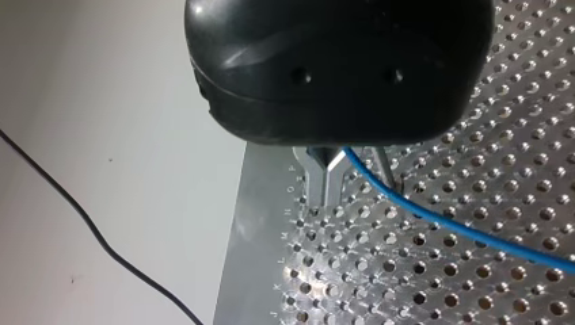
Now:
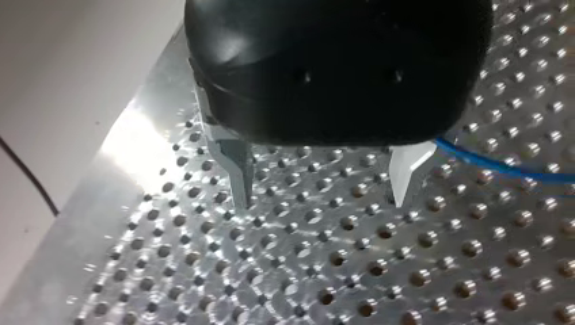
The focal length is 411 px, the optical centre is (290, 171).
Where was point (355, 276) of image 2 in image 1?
out of view
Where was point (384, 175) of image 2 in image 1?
[501, 254]
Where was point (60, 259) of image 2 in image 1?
out of view
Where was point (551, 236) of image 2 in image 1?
out of view
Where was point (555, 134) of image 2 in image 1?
out of view
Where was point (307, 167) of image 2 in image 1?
[428, 254]
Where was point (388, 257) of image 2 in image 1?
out of view
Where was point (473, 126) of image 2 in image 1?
[566, 196]
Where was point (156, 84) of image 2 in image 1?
[253, 186]
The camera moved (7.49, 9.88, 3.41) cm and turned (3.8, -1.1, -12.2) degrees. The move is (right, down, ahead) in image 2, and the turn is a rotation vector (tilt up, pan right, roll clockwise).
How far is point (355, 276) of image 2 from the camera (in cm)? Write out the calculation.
Match in image 1: out of view, so can't triangulate
Depth by eye ~ 20.6 cm
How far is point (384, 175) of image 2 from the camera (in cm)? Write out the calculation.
Match in image 1: (501, 254)
Lens distortion: small
Corrected for the turn = (501, 254) rotated by (-3.8, 1.1, 12.2) degrees = (489, 329)
Shift in y = 329 - 175 = 154 px
Pixels from centre = 329 - 171 = 158 px
Depth = (focal length * move down - pixels from centre * move ahead) / shift = (411 * 9.88 - 158 * 3.41) / 154 = (4060.68 - 538.78) / 154 = 3521.9 / 154 = 22.9 cm
